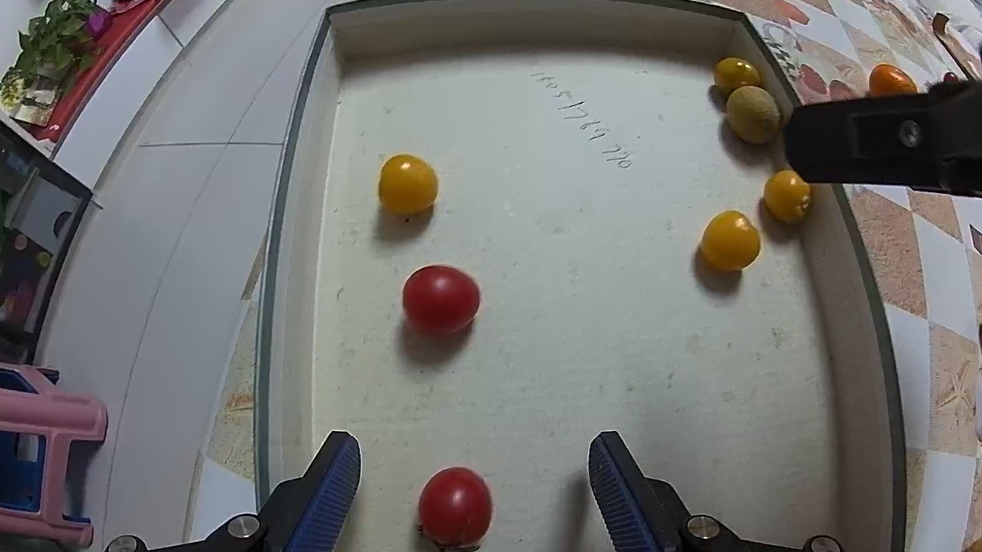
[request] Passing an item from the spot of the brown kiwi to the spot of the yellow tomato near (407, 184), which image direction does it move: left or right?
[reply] left
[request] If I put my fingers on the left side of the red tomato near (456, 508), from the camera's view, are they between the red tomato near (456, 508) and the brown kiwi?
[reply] no
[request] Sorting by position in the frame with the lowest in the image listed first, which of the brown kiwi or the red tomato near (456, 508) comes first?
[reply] the red tomato
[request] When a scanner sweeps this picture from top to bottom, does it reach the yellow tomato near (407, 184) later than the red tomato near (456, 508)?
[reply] no
